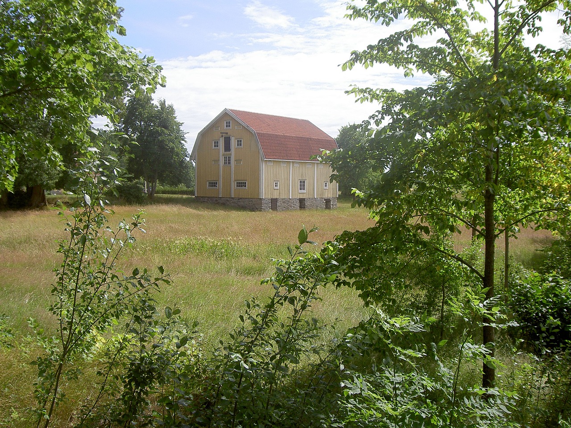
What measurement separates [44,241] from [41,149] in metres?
11.2

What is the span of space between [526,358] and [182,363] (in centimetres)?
538

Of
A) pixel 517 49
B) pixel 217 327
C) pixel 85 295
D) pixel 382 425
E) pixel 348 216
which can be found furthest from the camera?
pixel 348 216

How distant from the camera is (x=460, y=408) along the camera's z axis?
8.14 feet

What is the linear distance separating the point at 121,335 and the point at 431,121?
13.3 ft

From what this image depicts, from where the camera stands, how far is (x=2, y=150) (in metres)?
4.20

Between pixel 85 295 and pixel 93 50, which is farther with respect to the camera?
pixel 93 50

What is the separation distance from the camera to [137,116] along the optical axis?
4266 centimetres

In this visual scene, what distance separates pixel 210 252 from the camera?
47.6ft

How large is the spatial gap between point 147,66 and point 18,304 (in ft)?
16.2

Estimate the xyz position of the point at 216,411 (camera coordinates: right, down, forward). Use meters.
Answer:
(-0.50, 1.44, 2.95)

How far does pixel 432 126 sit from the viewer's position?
374 centimetres

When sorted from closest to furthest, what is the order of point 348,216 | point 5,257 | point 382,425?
point 382,425, point 5,257, point 348,216

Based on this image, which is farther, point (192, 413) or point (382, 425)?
point (192, 413)

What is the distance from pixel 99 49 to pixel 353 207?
327 centimetres

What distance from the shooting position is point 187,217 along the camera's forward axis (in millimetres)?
25156

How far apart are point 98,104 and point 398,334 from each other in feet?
13.6

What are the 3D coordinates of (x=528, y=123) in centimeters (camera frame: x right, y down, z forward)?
(220, -82, 365)

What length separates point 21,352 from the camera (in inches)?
189

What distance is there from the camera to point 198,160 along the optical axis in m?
40.8

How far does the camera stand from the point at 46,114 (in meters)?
4.48

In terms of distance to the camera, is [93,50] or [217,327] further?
[217,327]

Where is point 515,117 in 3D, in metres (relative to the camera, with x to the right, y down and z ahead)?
(2.09, -0.87, 3.66)
